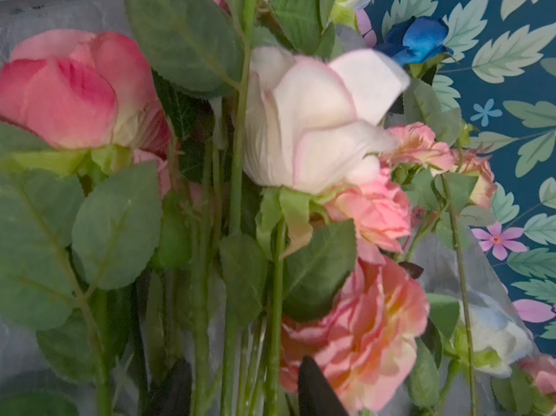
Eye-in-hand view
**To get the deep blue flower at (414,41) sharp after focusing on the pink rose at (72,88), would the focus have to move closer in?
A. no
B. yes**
A.

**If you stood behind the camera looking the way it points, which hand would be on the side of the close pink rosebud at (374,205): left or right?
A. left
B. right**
B.

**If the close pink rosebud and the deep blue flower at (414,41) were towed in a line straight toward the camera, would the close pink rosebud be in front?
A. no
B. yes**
B.

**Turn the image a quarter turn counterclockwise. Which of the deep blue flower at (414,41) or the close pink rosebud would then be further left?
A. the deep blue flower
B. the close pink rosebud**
A.

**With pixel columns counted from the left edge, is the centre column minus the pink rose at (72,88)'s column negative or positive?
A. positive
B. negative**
A.

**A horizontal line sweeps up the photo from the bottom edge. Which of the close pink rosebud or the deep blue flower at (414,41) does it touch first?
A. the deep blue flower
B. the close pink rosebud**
B.

